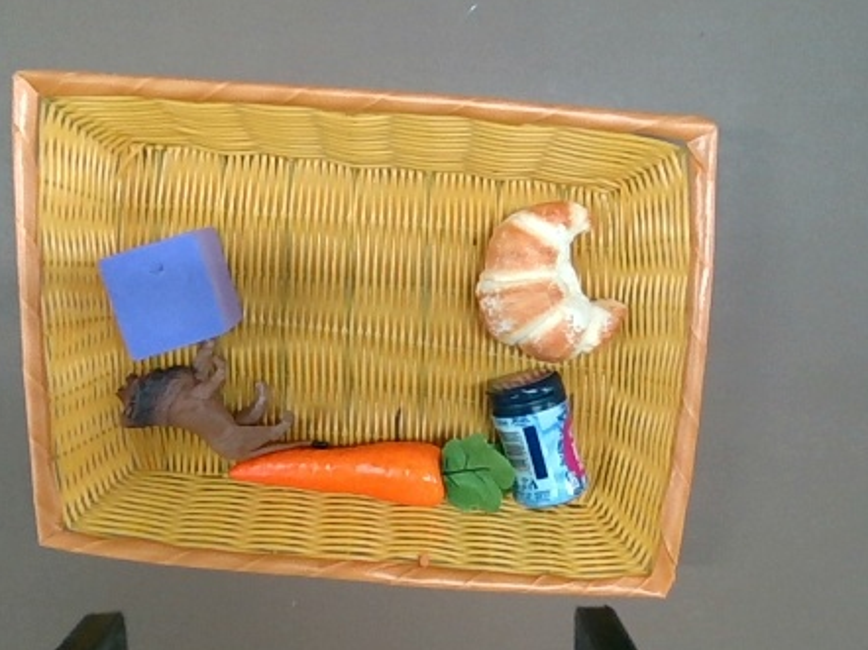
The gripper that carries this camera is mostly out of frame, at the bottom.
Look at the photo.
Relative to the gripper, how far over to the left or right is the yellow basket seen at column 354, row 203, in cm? Left by 1.8 cm.
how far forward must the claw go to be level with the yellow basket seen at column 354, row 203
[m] 0.335 m.
